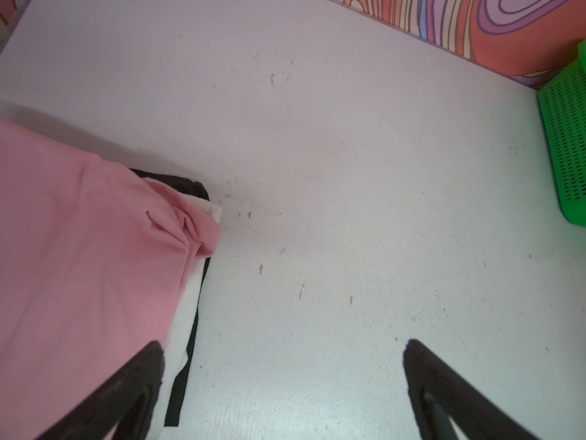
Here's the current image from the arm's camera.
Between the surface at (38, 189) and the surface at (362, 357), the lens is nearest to the surface at (38, 189).
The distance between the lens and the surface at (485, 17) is 0.49 meters.
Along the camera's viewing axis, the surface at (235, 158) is 0.32 meters out.
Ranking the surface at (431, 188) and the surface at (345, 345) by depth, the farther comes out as the surface at (431, 188).
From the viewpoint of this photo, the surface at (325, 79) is 0.40 meters away.
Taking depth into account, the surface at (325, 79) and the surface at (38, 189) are 0.38 meters apart.
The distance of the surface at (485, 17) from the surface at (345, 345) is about 0.63 meters.
